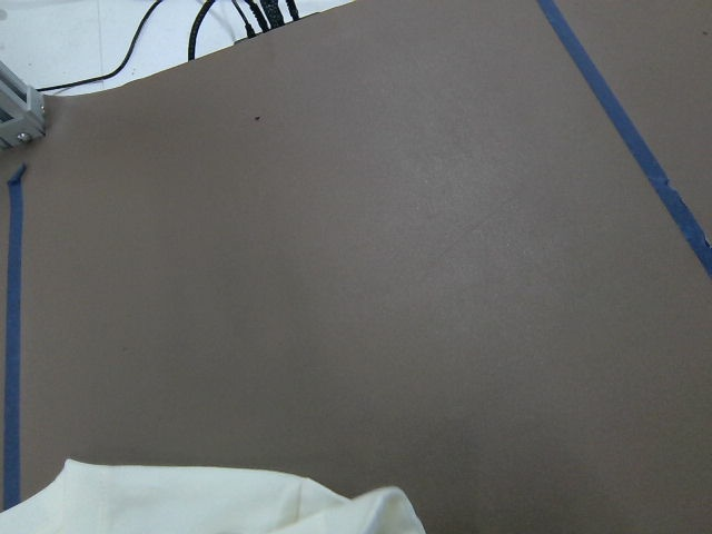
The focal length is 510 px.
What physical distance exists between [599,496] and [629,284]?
10.7cm

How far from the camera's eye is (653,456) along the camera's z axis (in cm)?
23.6

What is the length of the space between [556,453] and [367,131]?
0.220 metres

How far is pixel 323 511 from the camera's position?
24.1cm

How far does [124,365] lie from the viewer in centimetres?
30.3

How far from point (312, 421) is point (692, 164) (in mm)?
256

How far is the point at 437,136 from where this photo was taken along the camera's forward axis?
0.329 metres

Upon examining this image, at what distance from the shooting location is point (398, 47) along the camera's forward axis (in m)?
0.365

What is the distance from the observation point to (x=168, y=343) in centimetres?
30.4

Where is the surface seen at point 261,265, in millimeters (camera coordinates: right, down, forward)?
(-58, 0, 314)

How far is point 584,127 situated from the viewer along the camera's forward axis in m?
0.313

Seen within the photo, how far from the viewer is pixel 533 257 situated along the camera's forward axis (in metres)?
0.285

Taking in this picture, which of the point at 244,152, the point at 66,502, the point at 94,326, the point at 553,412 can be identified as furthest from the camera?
the point at 244,152

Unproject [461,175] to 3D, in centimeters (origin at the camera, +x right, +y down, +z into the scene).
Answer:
(6.3, -5.5, 31.4)

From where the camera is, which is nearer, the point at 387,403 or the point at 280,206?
the point at 387,403

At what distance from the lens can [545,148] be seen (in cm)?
31.1

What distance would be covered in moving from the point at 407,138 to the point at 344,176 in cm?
4.8

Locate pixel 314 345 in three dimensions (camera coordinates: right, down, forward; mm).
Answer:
(-24, 45, 288)

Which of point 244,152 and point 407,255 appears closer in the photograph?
point 407,255

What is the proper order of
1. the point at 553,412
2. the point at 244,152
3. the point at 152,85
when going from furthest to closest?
1. the point at 152,85
2. the point at 244,152
3. the point at 553,412

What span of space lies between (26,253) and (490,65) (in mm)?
339

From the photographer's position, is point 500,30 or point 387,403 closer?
point 387,403

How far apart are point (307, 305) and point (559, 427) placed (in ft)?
0.480
